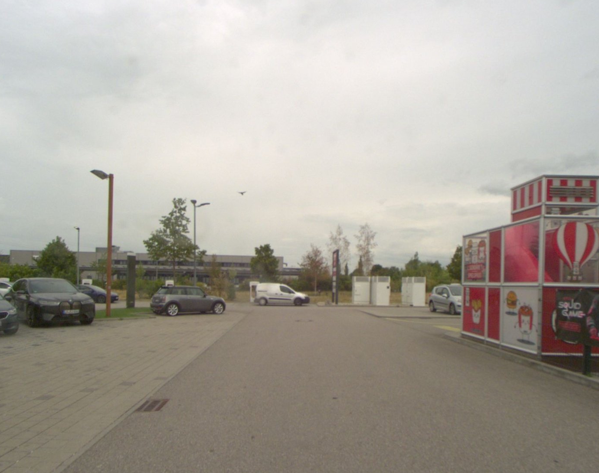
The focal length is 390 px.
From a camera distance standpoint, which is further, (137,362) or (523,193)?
(523,193)

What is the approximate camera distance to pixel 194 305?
1841 cm

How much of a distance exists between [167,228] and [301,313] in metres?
8.55

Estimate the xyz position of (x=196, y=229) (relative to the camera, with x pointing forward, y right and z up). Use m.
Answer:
(22.69, -5.94, 0.34)

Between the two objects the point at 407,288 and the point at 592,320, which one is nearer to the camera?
the point at 592,320

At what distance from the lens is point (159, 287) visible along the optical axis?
3443cm

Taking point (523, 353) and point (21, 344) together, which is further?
point (21, 344)

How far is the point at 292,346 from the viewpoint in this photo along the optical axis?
9862mm

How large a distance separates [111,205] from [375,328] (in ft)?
37.8

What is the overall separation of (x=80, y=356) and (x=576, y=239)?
1021 cm

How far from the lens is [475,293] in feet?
30.2

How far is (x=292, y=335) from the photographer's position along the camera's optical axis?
1205 cm

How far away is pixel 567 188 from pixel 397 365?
5454 millimetres

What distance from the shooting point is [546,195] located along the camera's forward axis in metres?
8.94

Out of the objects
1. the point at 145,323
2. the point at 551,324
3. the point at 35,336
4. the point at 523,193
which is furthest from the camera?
the point at 145,323

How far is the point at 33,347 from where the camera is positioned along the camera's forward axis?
945 centimetres

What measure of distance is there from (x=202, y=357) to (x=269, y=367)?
203cm

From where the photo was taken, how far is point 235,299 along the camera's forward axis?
35146 millimetres

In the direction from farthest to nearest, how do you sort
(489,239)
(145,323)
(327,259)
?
(327,259) > (145,323) > (489,239)

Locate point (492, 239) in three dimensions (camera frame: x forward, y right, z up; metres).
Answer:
(8.58, 4.05, -0.12)

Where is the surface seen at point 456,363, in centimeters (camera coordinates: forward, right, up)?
(779, 313, -255)

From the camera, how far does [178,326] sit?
48.0ft

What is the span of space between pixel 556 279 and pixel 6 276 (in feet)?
134
